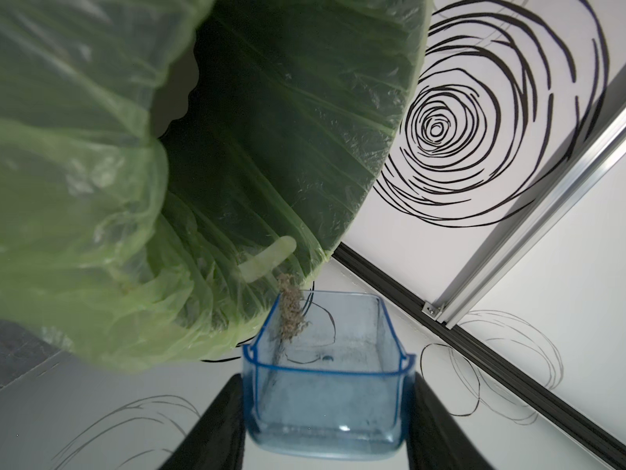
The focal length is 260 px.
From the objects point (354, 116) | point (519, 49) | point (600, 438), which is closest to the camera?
point (354, 116)

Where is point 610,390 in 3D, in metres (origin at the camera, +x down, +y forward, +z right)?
(0.231, 0.397, 0.476)

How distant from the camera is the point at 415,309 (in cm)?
54.5

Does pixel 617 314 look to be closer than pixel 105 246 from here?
No

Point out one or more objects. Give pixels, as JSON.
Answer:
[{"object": "shavings", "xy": [292, 309]}, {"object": "clear blue tray", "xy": [322, 391]}]

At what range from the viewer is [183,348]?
0.114 metres

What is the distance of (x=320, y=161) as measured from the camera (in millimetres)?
233

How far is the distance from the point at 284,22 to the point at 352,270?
476mm

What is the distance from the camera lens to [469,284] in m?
0.438

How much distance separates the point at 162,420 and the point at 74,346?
37.1 centimetres

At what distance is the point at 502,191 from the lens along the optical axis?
0.375m

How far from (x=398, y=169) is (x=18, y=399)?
24.84 inches

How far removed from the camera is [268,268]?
20.0cm

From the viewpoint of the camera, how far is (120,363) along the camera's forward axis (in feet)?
0.329

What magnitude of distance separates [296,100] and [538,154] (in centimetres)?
32.7

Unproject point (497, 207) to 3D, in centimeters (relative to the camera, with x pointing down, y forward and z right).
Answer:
(-3.9, 38.7, 28.4)

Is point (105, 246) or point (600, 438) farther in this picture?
point (600, 438)

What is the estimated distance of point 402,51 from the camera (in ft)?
0.513
